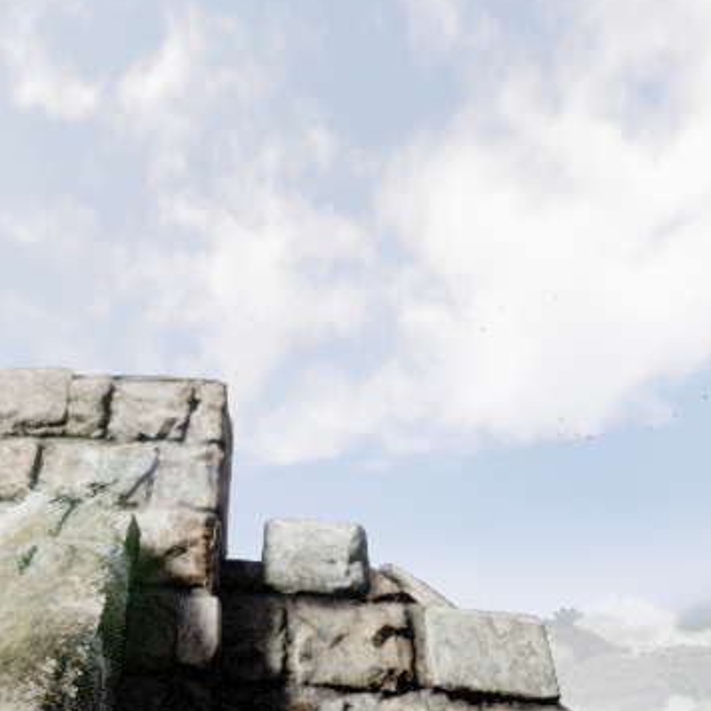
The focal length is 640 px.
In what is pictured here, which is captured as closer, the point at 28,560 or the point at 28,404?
the point at 28,560

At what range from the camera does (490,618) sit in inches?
115

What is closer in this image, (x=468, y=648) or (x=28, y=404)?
(x=468, y=648)

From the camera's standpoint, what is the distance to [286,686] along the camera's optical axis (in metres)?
2.65

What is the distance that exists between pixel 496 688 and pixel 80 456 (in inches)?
85.5

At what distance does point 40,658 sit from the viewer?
1.59 m

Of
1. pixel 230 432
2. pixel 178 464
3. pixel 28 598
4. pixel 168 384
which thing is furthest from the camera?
pixel 230 432

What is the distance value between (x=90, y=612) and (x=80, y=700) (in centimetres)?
39

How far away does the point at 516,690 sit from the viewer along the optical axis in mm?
2746

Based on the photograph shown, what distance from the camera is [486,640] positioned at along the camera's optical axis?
286 centimetres

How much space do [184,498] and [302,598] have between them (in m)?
0.73

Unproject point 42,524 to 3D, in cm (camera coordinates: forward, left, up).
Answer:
(217, 117, -64)

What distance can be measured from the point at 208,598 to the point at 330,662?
642mm

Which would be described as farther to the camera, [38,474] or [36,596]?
[38,474]

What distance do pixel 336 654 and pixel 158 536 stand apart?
96cm

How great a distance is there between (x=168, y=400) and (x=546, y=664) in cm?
214

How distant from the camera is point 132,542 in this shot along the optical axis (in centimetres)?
250

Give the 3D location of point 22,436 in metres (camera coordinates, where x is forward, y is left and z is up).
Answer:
(2.95, 1.67, -0.42)

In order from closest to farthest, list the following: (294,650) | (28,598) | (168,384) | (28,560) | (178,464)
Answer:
(28,598) < (28,560) < (294,650) < (178,464) < (168,384)

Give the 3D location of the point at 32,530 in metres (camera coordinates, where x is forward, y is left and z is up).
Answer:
(2.13, 1.19, -0.65)

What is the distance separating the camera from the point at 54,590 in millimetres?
2023

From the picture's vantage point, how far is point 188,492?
2.84 meters

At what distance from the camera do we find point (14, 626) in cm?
168
